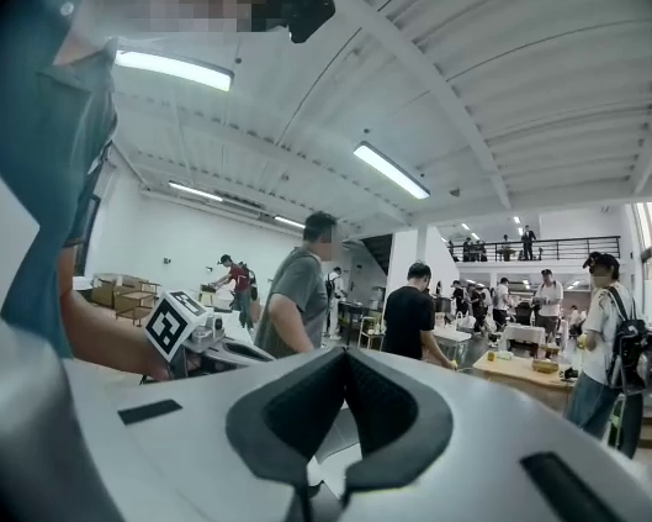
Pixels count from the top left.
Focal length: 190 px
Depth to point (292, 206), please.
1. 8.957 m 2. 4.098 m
2.

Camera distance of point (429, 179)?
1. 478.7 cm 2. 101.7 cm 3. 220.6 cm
3.

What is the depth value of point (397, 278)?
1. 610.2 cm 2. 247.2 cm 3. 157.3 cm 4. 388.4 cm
4.

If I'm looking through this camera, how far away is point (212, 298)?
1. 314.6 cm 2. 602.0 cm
1.

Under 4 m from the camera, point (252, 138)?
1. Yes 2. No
1.

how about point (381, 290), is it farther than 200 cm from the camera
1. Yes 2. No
1.

